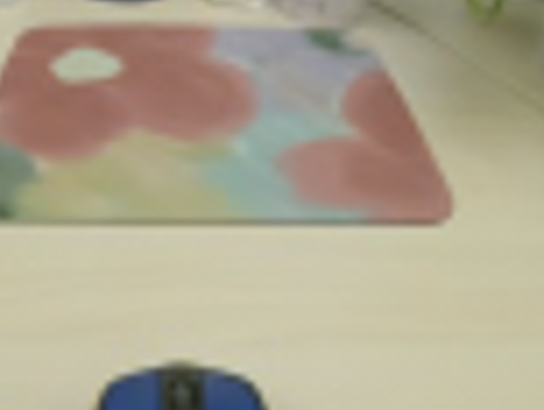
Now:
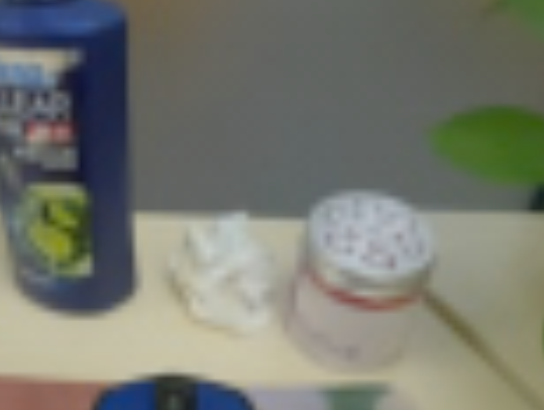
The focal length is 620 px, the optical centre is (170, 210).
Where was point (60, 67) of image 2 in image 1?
out of view
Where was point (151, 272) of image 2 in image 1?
out of view
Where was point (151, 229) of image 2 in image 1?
out of view
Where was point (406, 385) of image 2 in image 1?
[363, 37]
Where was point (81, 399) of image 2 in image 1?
[137, 32]
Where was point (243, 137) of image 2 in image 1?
out of view
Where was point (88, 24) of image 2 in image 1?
out of view
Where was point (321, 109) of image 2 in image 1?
out of view
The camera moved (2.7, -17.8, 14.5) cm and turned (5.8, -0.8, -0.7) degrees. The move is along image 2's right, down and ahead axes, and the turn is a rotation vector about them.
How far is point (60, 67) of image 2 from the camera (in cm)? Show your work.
Same point in image 1: out of view, so can't triangulate
Depth by eye ≈ 25.8 cm
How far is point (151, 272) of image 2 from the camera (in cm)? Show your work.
Same point in image 1: out of view, so can't triangulate
Depth by eye ≈ 38.0 cm
